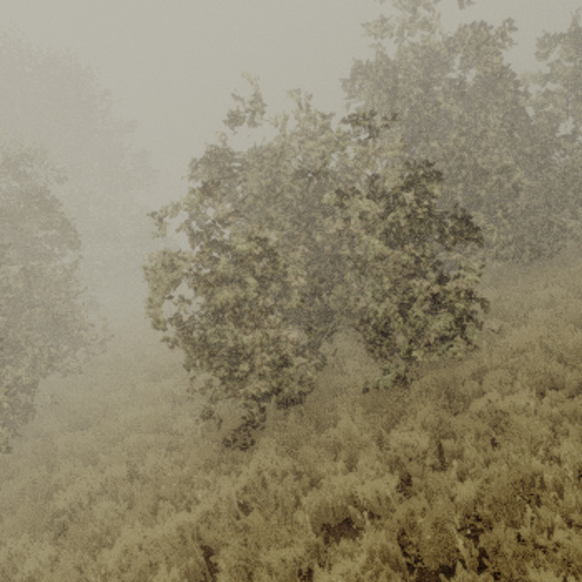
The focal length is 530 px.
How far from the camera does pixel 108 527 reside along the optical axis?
750 cm

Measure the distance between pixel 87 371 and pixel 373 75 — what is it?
11.3m

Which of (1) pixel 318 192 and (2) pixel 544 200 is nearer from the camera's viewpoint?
(1) pixel 318 192

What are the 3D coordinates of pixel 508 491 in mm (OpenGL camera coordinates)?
(2083, -1884, -5135)

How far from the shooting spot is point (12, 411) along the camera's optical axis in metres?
11.3

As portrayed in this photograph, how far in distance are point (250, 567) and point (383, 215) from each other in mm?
4619

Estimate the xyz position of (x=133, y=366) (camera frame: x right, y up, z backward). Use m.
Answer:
(-4.22, -1.97, -15.03)

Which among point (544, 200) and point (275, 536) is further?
point (544, 200)

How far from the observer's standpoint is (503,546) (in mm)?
4662

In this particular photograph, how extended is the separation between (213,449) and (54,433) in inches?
199

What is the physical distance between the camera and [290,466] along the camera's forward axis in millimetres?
7416

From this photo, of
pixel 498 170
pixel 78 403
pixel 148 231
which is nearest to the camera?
pixel 498 170

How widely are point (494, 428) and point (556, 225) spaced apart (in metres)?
7.82

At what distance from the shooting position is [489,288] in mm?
12581

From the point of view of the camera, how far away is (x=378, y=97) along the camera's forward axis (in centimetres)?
1243

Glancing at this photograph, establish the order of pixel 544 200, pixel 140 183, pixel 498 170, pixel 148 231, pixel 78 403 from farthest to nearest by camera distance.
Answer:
pixel 140 183
pixel 148 231
pixel 544 200
pixel 78 403
pixel 498 170

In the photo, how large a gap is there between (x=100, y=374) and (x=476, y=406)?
1150 cm

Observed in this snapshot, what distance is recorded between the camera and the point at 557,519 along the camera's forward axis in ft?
16.1

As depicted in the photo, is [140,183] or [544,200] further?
[140,183]

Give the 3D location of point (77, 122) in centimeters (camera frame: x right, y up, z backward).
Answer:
(-1094, 882, -2754)

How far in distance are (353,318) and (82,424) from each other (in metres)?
6.72

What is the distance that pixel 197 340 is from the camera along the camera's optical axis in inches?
315

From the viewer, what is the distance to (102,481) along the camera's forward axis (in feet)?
27.9
